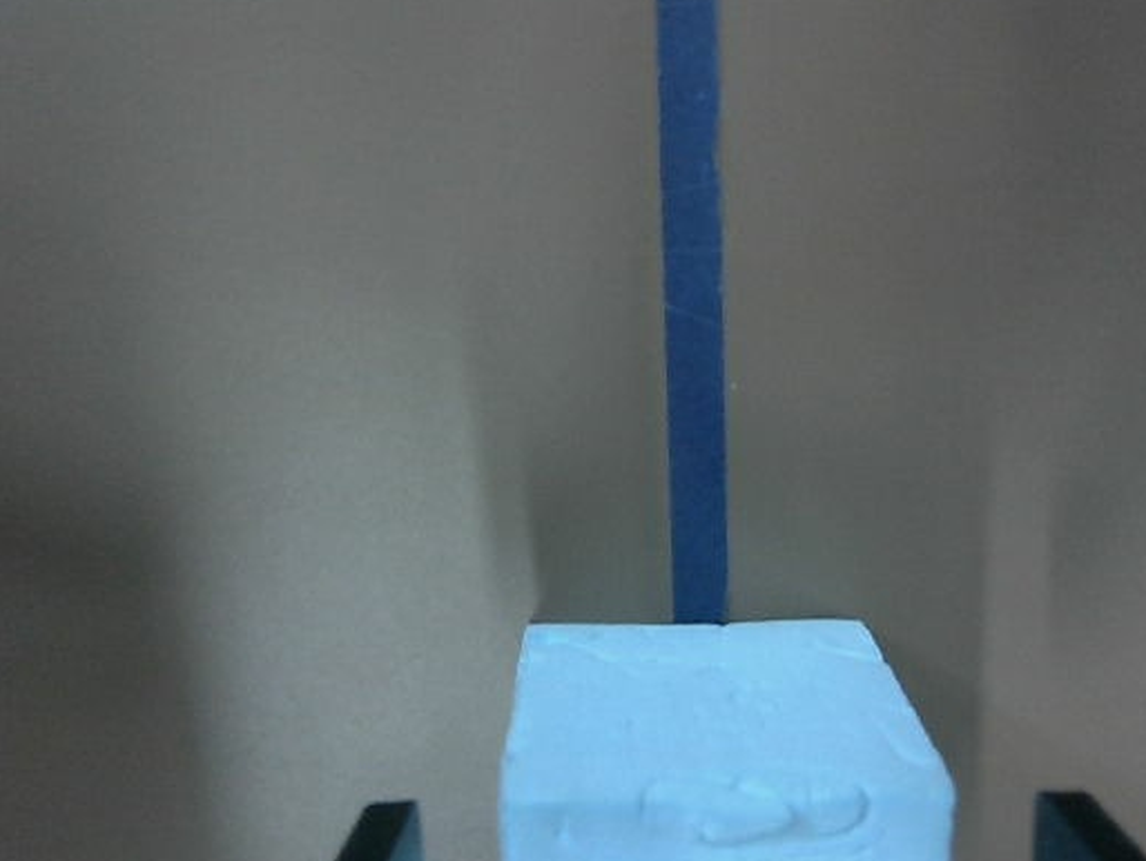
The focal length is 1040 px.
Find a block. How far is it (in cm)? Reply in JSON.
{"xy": [725, 795], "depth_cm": 12.8}
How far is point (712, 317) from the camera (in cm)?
17.3
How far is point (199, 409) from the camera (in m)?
0.176
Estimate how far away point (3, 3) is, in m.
0.162
